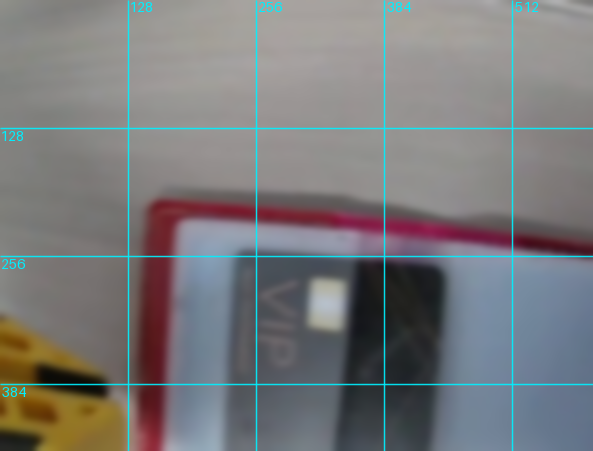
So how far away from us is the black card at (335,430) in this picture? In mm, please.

Approximately 142 millimetres.

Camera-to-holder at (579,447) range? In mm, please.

Approximately 113 millimetres.

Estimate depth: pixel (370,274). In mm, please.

Approximately 140 millimetres.

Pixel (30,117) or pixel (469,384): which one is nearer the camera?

Pixel (469,384).

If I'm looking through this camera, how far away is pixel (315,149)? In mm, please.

Approximately 158 millimetres.

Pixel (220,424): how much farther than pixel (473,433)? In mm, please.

Approximately 35 millimetres.

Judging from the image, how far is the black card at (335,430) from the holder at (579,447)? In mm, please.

Approximately 56 millimetres.

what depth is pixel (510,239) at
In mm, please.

Approximately 130 millimetres.

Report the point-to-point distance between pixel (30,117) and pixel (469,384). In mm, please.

Approximately 175 millimetres.

